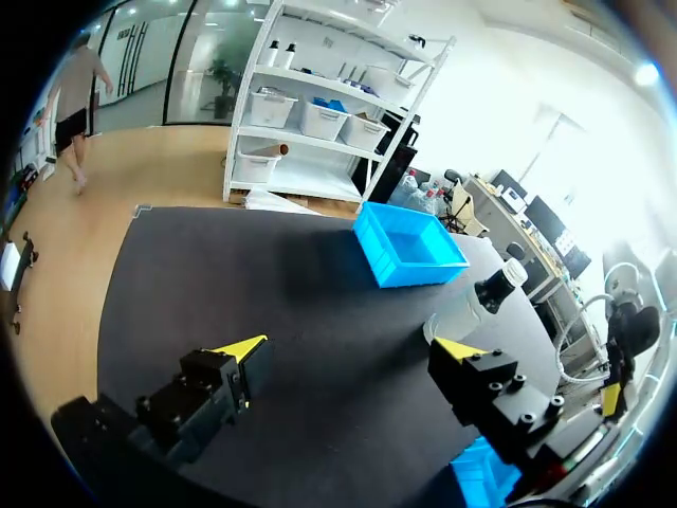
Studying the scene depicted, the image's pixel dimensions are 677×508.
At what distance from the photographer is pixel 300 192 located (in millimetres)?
1600

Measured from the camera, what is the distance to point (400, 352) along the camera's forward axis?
32.4 centimetres

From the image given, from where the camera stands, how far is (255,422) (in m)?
0.181

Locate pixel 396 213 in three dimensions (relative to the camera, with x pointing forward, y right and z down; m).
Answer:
(0.495, 0.109, -0.103)

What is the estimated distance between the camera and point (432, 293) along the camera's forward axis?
455 mm

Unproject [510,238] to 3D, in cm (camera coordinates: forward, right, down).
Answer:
(206.4, 186.3, -22.6)

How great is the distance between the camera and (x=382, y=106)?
122.9 cm

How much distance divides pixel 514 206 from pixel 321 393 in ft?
9.529

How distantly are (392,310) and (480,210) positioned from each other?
2587mm

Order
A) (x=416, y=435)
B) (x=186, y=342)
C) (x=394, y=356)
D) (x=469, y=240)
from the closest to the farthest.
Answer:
(x=186, y=342) → (x=416, y=435) → (x=394, y=356) → (x=469, y=240)

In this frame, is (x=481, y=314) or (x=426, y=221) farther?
(x=426, y=221)

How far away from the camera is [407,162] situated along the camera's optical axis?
1.755m

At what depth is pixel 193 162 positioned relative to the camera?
5.102 ft

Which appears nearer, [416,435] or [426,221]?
[416,435]

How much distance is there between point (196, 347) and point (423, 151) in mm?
2444

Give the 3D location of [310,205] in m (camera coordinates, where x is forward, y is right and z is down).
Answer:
(1.718, -0.300, -0.416)

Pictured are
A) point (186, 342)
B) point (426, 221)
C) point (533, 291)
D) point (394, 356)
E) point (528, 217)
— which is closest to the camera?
point (186, 342)

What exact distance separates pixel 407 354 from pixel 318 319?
0.507 ft

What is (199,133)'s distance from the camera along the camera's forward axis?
1.922 meters

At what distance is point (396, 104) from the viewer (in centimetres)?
128.3

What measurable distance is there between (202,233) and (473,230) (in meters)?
2.036

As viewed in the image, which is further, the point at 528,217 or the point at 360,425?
the point at 528,217

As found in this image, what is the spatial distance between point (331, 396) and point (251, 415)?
0.103 metres
